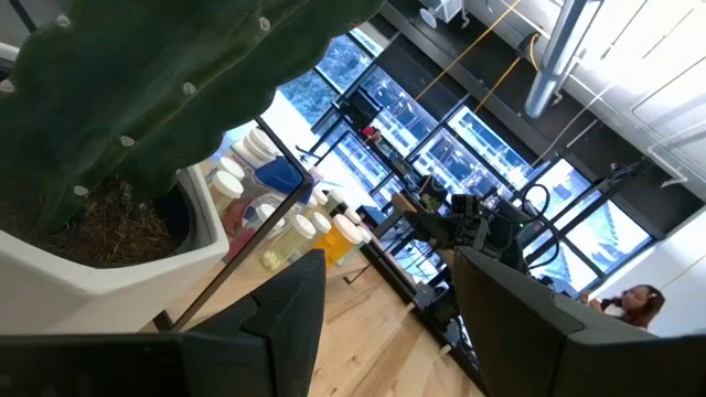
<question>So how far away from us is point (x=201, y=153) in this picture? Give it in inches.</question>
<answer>Maybe 6.0 inches.</answer>
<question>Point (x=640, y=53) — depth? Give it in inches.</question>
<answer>I'd estimate 119.2 inches.</answer>
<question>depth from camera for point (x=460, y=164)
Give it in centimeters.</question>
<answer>Roughly 442.9 centimeters from the viewpoint.</answer>
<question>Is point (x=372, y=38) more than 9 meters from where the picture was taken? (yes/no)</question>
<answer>no</answer>
